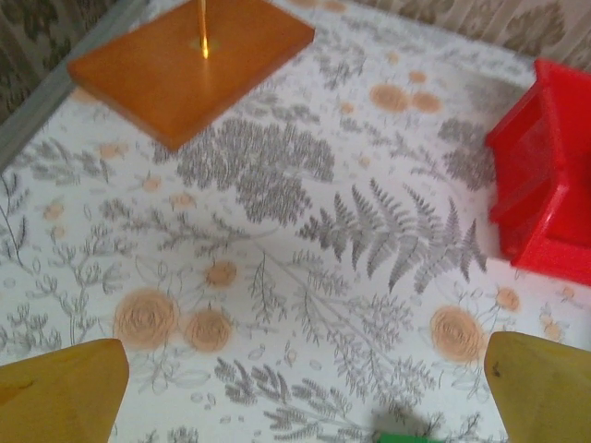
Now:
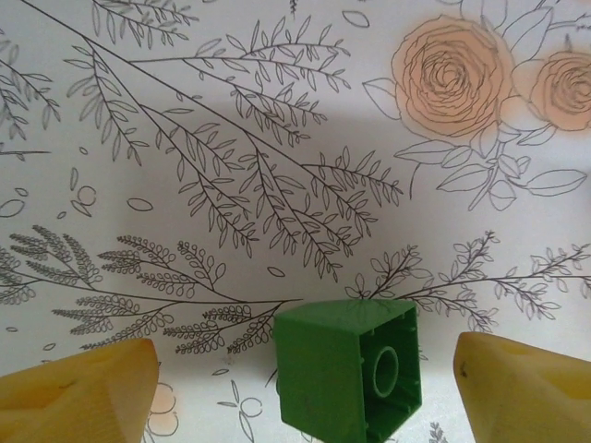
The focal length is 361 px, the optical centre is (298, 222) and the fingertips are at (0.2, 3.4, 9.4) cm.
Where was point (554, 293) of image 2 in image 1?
out of view
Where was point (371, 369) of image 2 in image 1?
out of view
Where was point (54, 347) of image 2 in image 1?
[260, 434]
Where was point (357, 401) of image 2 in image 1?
out of view
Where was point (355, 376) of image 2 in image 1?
out of view
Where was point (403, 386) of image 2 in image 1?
out of view
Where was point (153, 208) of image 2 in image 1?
[321, 368]
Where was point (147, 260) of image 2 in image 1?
[314, 393]
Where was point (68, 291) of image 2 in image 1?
[273, 403]
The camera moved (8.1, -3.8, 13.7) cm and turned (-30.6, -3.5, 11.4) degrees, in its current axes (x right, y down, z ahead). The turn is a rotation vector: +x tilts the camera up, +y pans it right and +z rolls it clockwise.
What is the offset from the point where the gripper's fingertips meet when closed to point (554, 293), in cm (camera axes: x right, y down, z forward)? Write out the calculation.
Same point in image 1: out of view, so can't triangulate
Depth ≈ 11.8 cm
Right of the camera ≈ 8.5 cm
Down from the camera ≈ 2.4 cm
From the fingertips = (right, down, depth) - fingertips = (8.5, 2.4, 11.8) - (0.2, 3.4, 9.4) = (8.3, -1.0, 2.4) cm
Between the fingers? no
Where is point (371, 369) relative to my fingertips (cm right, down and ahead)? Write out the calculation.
Same point in image 1: out of view, so can't triangulate
Depth ≈ 9.1 cm
Right of the camera = (x - centre x) · depth / focal length = (371 - 298) · 9.1 / 361 = 1.8 cm
Down from the camera = (y - centre y) · depth / focal length = (369 - 222) · 9.1 / 361 = 3.7 cm
From the fingertips = (right, down, depth) - fingertips = (1.8, 3.7, 9.1) - (0.2, 3.4, 9.4) = (1.6, 0.3, -0.3) cm
Between the fingers? yes
